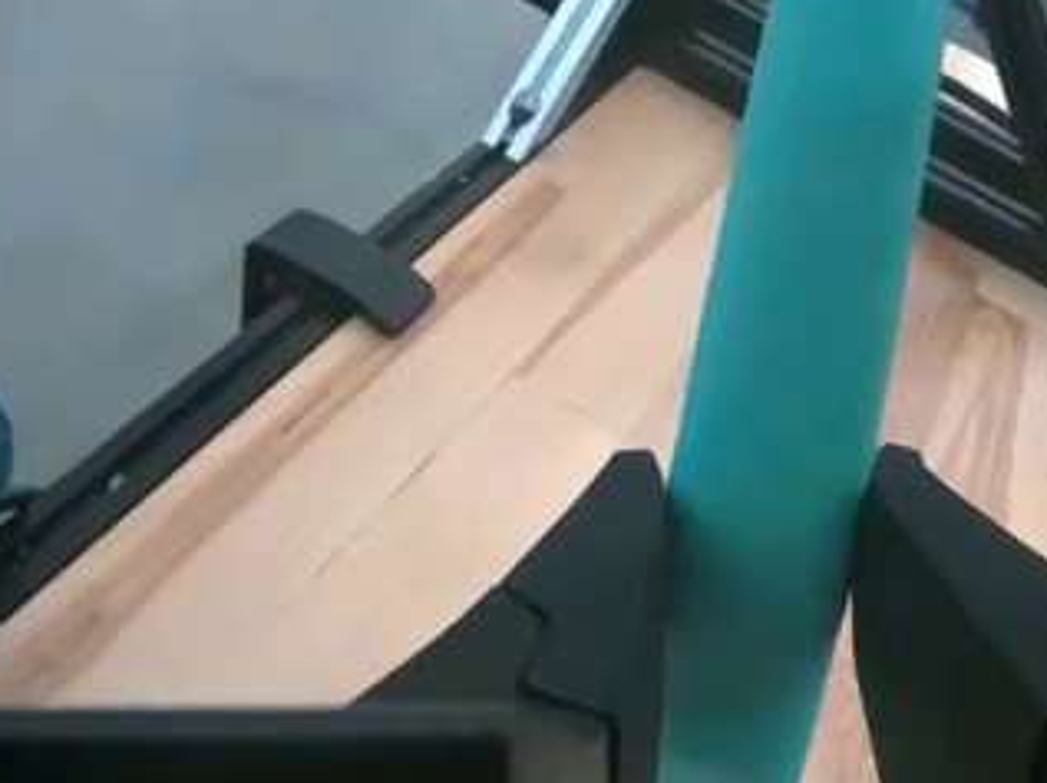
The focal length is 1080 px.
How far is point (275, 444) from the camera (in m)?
0.316
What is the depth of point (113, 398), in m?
1.252
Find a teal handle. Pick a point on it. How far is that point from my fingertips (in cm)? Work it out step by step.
Where the fingertips would meet: at (755, 492), depth ≈ 10.9 cm
Teal handle: at (820, 223), depth ≈ 9.7 cm
Ahead = object depth − fingertip depth = 9.7 − 10.9 = -1.2 cm
Right of the fingertips ≈ 0.5 cm
Down from the fingertips ≈ -2.6 cm
Distance = √(ahead² + right² + down²) = √((-1.2)² + 0.5² + (-2.6)²) = 2.9 cm
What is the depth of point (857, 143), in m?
0.097
